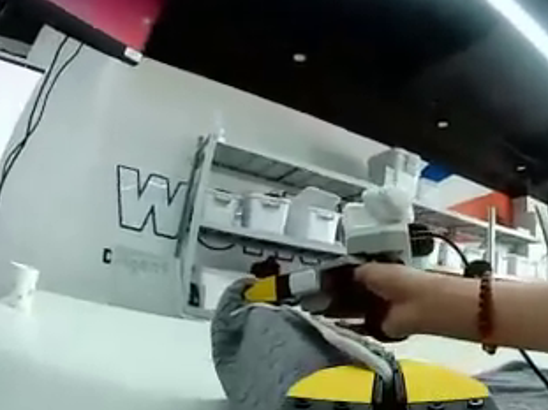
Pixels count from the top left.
The photo places the spot at x=203, y=303 at a depth of 243 cm.
The nearer to the camera, of the spot at x=448, y=131 and the spot at x=196, y=120, is the spot at x=196, y=120.
The spot at x=397, y=4 and the spot at x=127, y=229 differ in depth, and the closer of them is the spot at x=397, y=4.
Seen from the camera, the spot at x=272, y=132 lies at a depth of 336 cm.
Looking through the camera, the spot at x=73, y=264 is about 244 cm away.
Measured in 3D, the distance from the spot at x=272, y=132 to the spot at x=397, y=4 is 158 cm.
The Euclidean distance from the spot at x=203, y=303 to the spot at x=127, y=229 measures 84 cm.
The straight-line distance between the spot at x=73, y=264 and the spot at x=196, y=120 is 153 cm.
